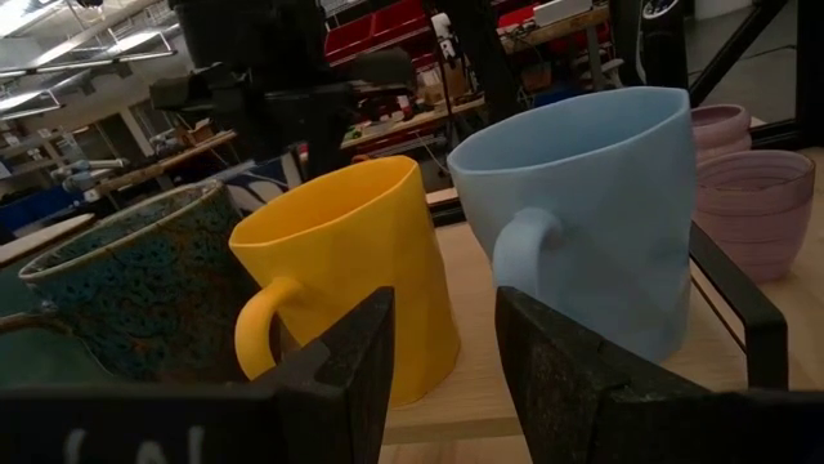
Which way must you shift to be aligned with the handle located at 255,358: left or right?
Left for the handle located at 255,358.
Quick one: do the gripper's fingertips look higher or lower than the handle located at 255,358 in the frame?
The gripper's fingertips are higher in the frame.
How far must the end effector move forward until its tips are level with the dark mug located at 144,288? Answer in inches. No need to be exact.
Still 3 in.
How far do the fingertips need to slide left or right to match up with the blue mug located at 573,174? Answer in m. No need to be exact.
Estimate: 0.04 m to the right.
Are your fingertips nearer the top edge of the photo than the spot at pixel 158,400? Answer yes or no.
Yes.
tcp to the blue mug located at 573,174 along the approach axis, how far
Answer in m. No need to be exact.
About 0.03 m.
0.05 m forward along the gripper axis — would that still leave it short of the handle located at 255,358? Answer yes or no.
no
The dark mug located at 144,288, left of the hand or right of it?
Left, that's it.
